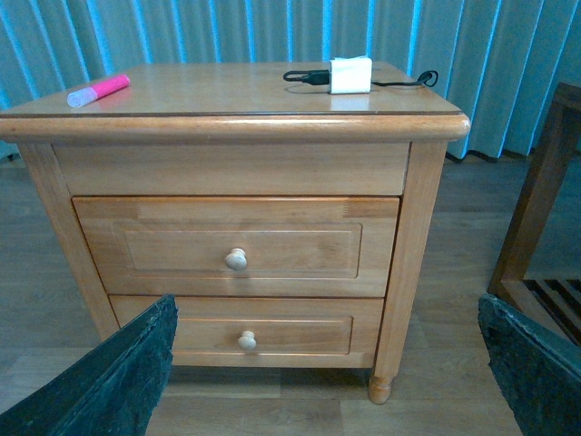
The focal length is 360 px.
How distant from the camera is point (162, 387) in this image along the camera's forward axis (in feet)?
0.302

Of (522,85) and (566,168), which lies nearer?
(566,168)

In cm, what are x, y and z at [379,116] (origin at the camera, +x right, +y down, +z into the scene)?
(8.6, -10.2, 34.9)

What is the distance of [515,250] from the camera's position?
0.729 m

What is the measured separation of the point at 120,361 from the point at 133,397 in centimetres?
1.1

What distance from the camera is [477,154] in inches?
60.96

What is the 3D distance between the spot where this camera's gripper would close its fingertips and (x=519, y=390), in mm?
51

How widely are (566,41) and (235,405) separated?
1.495m

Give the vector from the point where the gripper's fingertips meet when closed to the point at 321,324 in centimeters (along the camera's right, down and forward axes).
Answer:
(3.5, 12.0, 40.3)

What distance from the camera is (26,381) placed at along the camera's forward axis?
666mm

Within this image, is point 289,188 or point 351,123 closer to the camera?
point 351,123

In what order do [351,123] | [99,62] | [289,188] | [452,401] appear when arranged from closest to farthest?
[351,123]
[289,188]
[452,401]
[99,62]

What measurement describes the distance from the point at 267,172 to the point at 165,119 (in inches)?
4.48

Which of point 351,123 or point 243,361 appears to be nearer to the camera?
point 351,123

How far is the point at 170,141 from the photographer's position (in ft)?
1.198

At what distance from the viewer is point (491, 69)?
133.0cm

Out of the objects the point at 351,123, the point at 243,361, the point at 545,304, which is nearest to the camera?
the point at 351,123

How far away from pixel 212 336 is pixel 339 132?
0.346 metres

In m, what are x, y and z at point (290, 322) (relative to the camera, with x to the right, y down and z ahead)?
(-0.001, 0.140, 0.502)

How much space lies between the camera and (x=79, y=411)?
0.063 m

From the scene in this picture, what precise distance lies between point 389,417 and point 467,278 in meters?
0.434

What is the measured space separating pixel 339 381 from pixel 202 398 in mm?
241

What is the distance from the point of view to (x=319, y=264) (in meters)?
0.447

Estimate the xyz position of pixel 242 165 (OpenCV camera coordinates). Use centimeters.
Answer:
(-5.1, -6.0, 38.3)

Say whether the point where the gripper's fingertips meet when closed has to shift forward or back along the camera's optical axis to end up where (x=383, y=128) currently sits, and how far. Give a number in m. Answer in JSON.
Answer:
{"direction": "forward", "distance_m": 0.247}

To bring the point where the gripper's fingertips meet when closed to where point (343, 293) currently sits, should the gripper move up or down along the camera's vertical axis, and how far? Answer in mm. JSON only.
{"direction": "down", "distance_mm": 70}

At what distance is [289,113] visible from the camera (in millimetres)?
353
